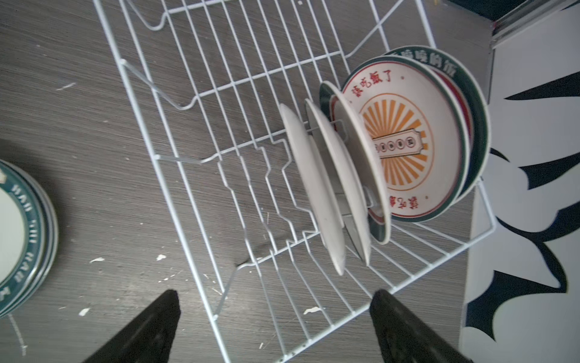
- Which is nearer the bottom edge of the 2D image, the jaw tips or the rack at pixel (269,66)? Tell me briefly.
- The jaw tips are closer to the bottom edge than the rack at pixel (269,66).
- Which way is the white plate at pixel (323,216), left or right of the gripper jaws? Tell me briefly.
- Should be right.
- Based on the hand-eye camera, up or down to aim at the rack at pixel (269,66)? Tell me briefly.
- The gripper should go up.
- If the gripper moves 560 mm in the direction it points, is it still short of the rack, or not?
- no
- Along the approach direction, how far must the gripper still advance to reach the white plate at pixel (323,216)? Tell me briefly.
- 64 mm.
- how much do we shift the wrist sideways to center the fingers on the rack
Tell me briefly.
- For the rack: 18 mm to the left.
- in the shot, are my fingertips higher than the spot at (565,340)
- Yes.
